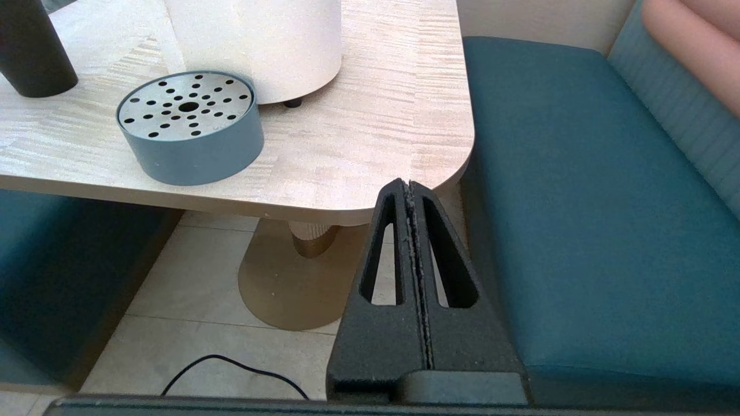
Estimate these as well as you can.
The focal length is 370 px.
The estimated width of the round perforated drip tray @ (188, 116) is 11.0 centimetres.
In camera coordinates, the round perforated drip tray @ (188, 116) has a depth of 32.5 centimetres.
